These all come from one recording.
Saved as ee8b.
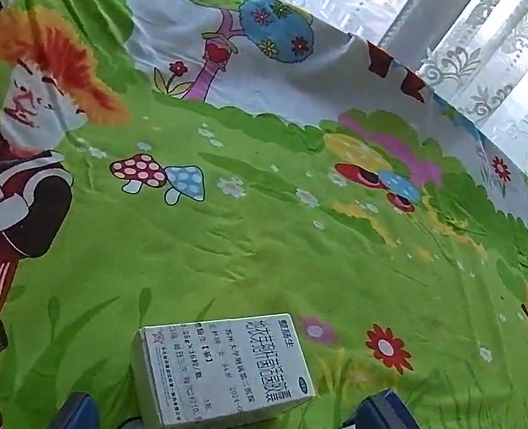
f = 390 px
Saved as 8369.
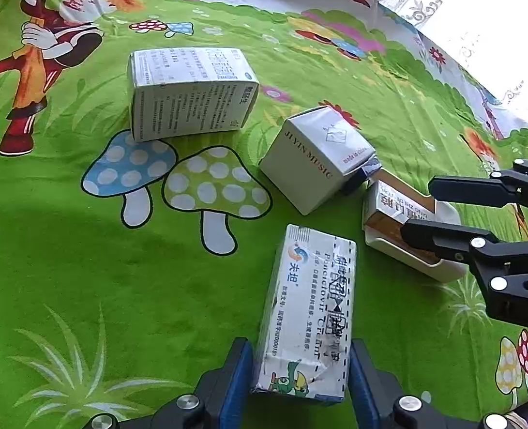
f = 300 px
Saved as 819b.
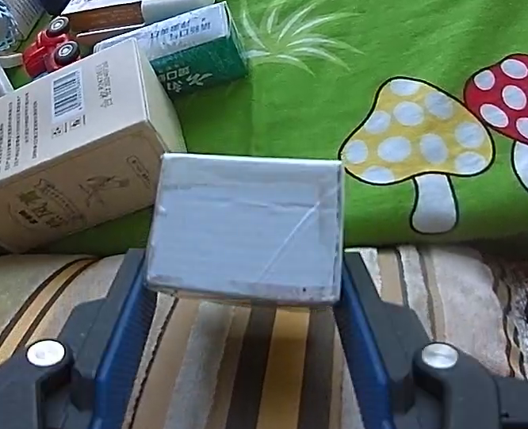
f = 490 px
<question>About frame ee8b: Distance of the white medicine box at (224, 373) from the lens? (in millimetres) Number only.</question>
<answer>139</answer>
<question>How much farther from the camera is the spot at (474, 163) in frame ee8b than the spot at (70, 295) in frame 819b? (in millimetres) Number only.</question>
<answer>331</answer>
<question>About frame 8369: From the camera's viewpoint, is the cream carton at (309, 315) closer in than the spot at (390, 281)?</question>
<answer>Yes.</answer>
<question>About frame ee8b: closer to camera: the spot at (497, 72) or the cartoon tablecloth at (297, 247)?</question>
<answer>cartoon tablecloth at (297, 247)</answer>
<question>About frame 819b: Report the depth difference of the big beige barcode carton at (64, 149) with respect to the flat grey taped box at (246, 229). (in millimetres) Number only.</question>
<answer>63</answer>
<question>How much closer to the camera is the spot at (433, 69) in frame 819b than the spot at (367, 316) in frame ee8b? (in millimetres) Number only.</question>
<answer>43</answer>
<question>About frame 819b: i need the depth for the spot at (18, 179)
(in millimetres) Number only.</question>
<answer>170</answer>
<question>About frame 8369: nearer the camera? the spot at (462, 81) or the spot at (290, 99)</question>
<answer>spot at (290, 99)</answer>
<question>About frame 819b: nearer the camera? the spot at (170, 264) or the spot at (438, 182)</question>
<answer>spot at (170, 264)</answer>
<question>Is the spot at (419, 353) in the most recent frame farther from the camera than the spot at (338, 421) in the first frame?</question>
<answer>No.</answer>
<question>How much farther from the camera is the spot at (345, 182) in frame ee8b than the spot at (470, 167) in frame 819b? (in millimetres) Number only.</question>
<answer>160</answer>
